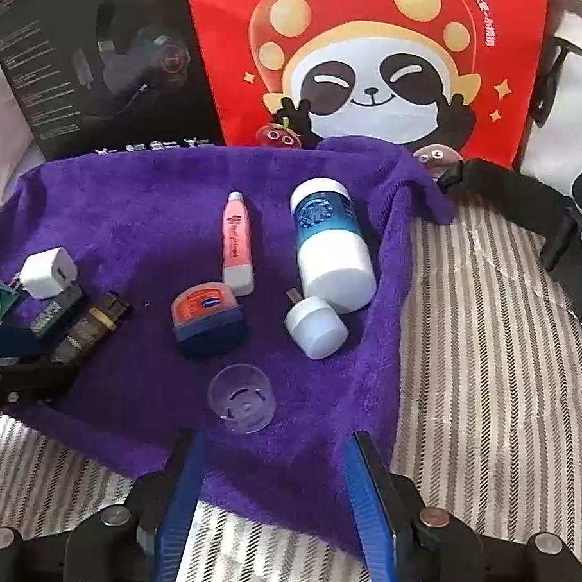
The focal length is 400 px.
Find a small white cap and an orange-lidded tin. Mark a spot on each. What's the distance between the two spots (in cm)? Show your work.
Small white cap: at (315, 325), depth ≈ 17.7 cm
Orange-lidded tin: at (209, 321), depth ≈ 18.7 cm
Difference across the image ≈ 5.0 cm
Depth difference = 18.7 - 17.7 = 1.0 cm
Total distance = √(difference across the image² + depth difference²) = √(5.0² + 1.0²) = 5.1 cm
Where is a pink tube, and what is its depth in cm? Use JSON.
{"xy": [239, 241], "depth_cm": 22.6}
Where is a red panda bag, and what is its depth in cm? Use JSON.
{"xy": [369, 33], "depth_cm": 18.1}
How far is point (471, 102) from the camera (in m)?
0.203
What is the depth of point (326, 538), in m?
0.137
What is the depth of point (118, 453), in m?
0.143
